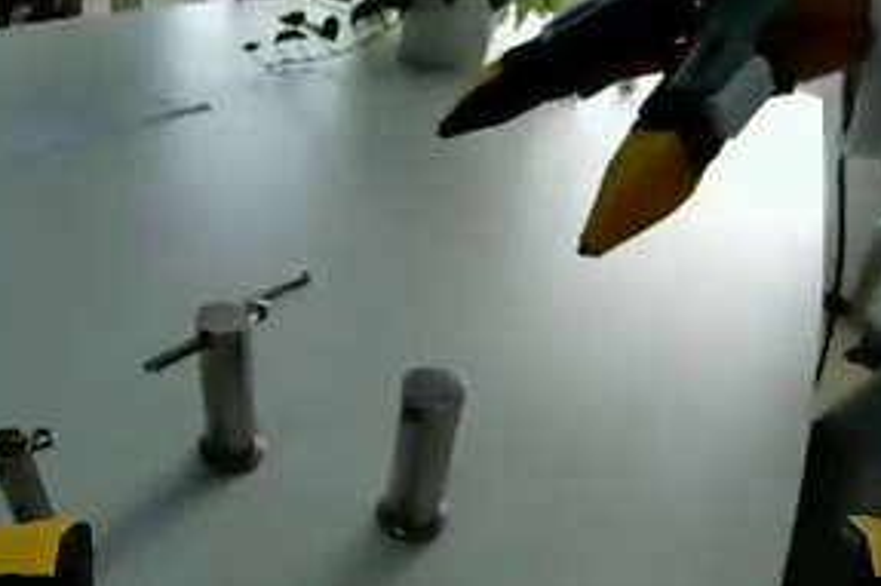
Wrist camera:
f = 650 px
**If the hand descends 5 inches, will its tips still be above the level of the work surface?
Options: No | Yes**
No

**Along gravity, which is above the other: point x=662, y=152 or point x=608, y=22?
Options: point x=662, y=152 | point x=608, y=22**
point x=608, y=22

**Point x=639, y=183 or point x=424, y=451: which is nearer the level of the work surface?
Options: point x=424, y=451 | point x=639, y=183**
point x=424, y=451

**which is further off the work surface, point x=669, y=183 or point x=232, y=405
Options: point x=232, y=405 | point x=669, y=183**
point x=669, y=183

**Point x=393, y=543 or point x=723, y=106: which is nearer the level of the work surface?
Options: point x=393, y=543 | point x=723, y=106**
point x=393, y=543

